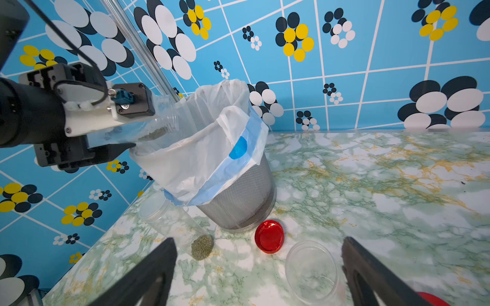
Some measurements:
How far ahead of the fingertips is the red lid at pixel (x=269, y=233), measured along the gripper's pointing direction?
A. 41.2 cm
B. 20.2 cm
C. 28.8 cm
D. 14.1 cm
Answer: B
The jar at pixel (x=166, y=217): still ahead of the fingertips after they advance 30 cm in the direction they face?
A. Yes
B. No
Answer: B
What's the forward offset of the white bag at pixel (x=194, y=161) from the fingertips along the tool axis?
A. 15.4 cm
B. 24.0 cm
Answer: A
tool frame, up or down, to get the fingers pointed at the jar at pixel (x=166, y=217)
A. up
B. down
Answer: B
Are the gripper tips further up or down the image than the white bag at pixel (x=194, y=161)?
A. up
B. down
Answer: B
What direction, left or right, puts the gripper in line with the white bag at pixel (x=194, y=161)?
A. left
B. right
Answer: A
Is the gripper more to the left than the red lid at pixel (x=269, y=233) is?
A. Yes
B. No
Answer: A
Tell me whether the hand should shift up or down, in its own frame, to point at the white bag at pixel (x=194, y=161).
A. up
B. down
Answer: B
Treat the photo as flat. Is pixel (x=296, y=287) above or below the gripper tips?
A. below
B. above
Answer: A
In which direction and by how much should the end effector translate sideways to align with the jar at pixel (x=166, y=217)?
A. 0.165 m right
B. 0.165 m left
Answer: B
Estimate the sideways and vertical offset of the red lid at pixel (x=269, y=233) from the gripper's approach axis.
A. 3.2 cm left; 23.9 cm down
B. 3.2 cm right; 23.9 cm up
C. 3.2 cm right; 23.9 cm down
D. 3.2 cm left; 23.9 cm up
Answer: C
